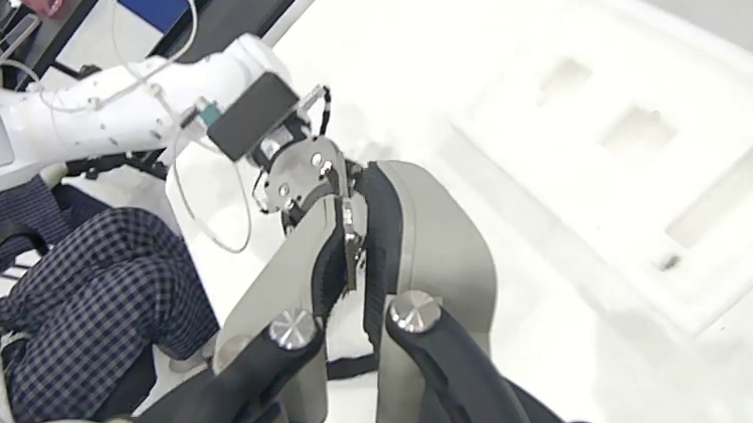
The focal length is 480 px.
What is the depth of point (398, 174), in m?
0.116
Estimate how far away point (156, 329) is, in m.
0.951
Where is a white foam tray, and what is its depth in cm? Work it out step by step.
Pixel: (678, 158)
Edges: (581, 239), (745, 51)
Apparent size = sqrt((745 - 581)**2 + (239 - 51)**2) = 249 px
Physical size ~ 20.9 cm
Distance from the camera = focal length * physical size / apparent size = 480 * 20.9 / 249 = 40.3 cm
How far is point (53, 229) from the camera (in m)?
1.194
